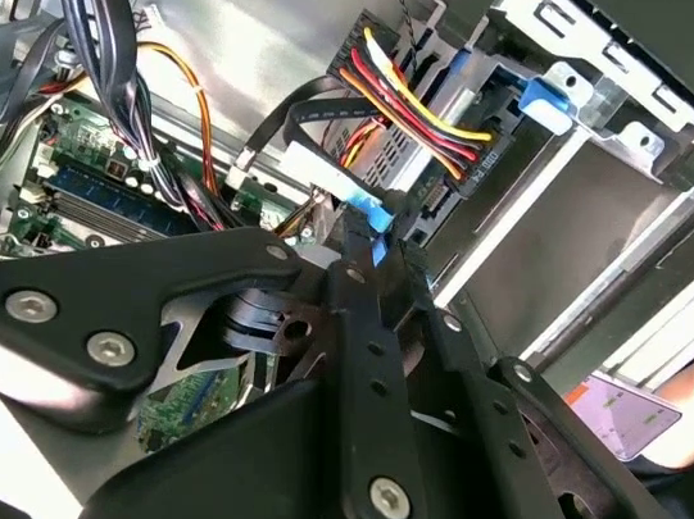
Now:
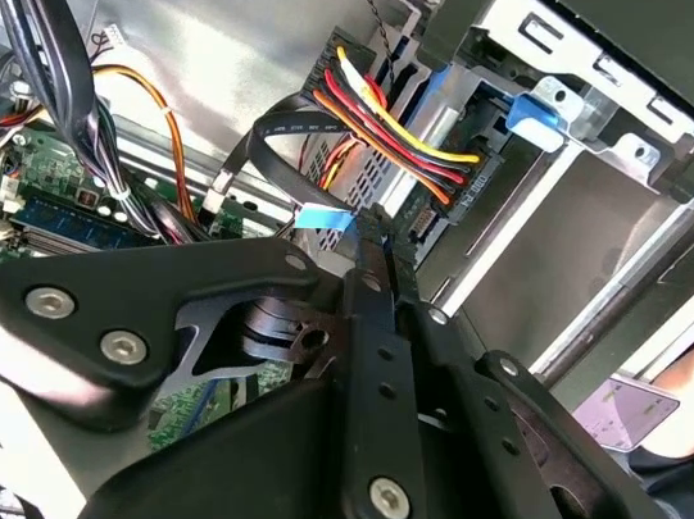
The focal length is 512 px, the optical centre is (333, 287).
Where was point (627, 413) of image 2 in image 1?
[629, 421]
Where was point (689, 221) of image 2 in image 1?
[689, 209]
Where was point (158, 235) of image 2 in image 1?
[182, 206]
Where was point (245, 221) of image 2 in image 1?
[265, 201]
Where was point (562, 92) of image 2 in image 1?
[573, 78]
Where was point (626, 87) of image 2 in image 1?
[633, 75]
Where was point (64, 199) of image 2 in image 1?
[95, 169]
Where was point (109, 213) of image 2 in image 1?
[136, 184]
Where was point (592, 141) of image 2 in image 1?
[599, 129]
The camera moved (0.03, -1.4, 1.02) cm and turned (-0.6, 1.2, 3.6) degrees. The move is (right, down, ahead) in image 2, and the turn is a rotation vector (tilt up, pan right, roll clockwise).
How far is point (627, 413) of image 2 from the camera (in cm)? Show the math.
Match in image 1: (629, 421)
Lens distortion: small
Corrected for the turn = (629, 421) rotated by (0.6, -1.2, -3.6) degrees = (622, 396)
Shift in y = 396 - 413 = -17 px
Pixels from centre = 396 - 287 = 109 px
Depth = (focal length · move down - pixels from centre · move ahead) / shift = (512 · (-1.4) - 109 · 1.02) / (-17) = (-716.8 - 111.18) / (-17) = -827.98 / (-17) = 48.7 cm
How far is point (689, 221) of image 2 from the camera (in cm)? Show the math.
Match in image 1: (689, 209)
Lens distortion: small
Corrected for the turn = (689, 209) rotated by (0.6, -1.2, -3.6) degrees = (668, 183)
Shift in y = 183 - 221 = -38 px
Pixels from centre = 183 - 287 = -104 px
Depth = (focal length · move down - pixels from centre · move ahead) / shift = (512 · (-1.4) - (-104) · 1.02) / (-38) = (-716.8 - (-106.08)) / (-38) = -610.72 / (-38) = 16.1 cm
